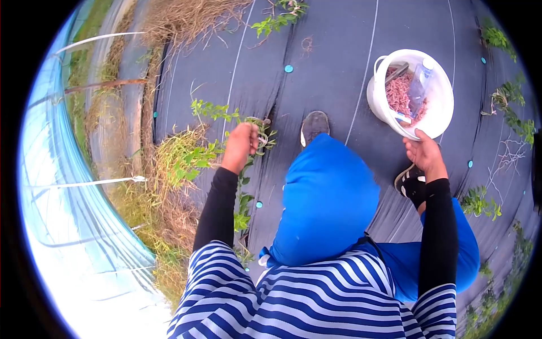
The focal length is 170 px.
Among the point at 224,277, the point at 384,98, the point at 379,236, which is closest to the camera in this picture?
the point at 224,277

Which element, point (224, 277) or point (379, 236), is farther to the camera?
point (379, 236)

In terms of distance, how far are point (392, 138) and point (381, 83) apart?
0.303m

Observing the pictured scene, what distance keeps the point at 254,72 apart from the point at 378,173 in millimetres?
626

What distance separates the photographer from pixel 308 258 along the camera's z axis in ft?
0.963

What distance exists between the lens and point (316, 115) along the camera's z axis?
1.883ft

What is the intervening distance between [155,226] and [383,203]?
4.644ft

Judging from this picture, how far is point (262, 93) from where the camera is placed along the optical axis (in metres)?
0.601

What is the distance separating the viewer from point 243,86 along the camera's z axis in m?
0.602

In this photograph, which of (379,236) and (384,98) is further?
(379,236)

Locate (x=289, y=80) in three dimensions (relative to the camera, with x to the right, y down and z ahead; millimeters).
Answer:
(26, -338, 570)

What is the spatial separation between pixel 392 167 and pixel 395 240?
13.41 inches

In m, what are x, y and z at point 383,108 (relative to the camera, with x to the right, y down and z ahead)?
(0.257, -0.164, 0.364)

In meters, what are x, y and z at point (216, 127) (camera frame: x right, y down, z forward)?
(-0.274, -0.189, 0.673)

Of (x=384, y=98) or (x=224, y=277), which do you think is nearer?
(x=224, y=277)

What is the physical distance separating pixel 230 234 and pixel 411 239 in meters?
0.758

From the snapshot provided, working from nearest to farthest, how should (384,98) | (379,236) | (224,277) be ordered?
1. (224,277)
2. (384,98)
3. (379,236)

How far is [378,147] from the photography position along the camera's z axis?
0.590 meters

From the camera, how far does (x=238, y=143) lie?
37.2 centimetres

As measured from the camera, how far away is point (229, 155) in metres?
0.364

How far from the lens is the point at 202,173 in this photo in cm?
79.3

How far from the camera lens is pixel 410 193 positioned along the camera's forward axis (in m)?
0.492

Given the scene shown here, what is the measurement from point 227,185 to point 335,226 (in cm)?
24.1
